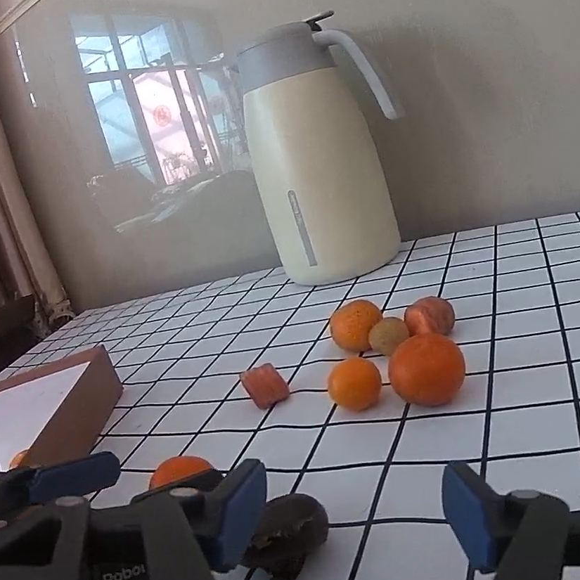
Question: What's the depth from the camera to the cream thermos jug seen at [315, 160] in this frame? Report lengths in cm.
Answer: Relative to the camera, the cream thermos jug seen at [315, 160] sits at a depth of 47.9 cm.

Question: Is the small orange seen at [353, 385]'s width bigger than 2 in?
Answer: No.

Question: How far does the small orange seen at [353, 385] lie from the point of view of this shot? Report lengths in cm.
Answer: The distance between the lens and the small orange seen at [353, 385] is 29.3 cm.

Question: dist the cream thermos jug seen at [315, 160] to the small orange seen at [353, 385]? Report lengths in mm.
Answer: The vector from the cream thermos jug seen at [315, 160] to the small orange seen at [353, 385] has a length of 275 mm.

